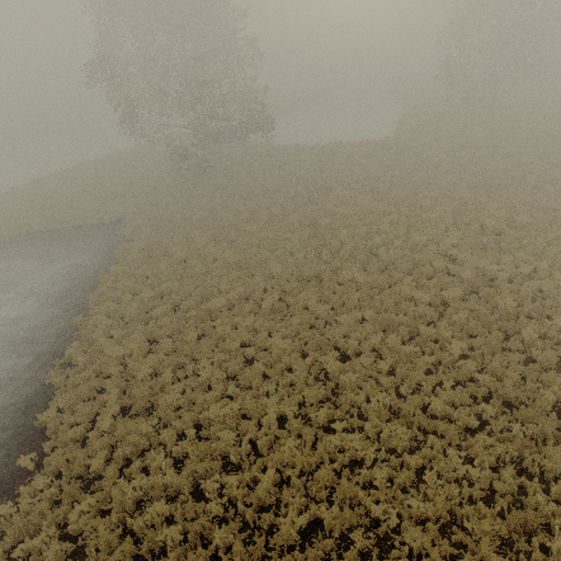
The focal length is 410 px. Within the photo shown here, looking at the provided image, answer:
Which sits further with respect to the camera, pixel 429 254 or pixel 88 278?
pixel 88 278

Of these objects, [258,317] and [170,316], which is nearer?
[258,317]

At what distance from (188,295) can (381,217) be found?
11.1m

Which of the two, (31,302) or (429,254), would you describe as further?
(31,302)

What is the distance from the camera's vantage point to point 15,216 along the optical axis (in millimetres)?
33817

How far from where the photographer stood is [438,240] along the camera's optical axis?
63.1 feet

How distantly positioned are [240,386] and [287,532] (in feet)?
16.0

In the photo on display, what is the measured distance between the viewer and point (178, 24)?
92.5 ft

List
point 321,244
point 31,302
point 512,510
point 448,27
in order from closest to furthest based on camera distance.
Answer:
point 512,510
point 321,244
point 31,302
point 448,27

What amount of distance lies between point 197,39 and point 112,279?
20646 mm

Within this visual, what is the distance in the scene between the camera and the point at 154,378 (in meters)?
14.2

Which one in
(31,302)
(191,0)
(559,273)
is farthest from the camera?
(191,0)

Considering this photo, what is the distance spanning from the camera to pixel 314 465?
10.6 metres

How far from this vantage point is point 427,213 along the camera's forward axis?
2152 centimetres

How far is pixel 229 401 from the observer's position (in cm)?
1312

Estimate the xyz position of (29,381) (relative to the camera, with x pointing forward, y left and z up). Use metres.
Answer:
(16.26, 9.32, -3.70)

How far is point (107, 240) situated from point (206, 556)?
72.1 ft

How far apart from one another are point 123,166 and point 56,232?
15.8 m

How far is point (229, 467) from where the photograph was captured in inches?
448

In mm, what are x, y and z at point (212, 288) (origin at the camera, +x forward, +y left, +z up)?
(18796, 3019, -310)
